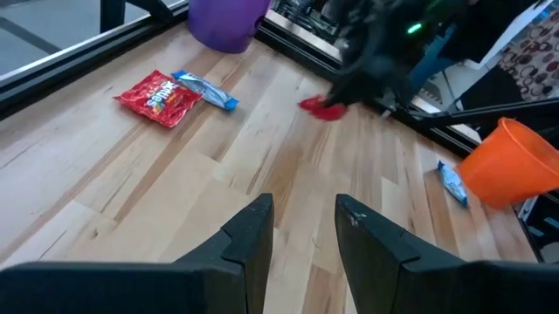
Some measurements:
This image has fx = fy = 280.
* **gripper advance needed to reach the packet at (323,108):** 27.9 centimetres
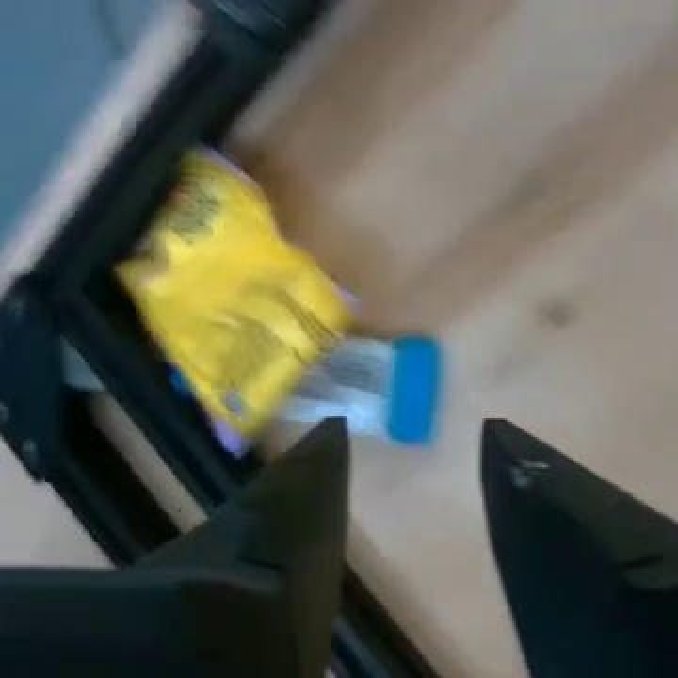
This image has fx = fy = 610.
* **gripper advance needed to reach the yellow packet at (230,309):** 8.9 centimetres
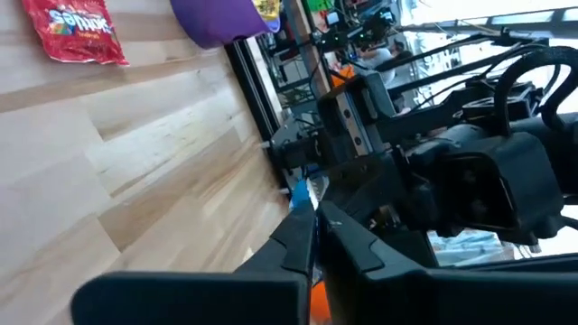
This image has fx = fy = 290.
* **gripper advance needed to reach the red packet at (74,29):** 17.9 centimetres
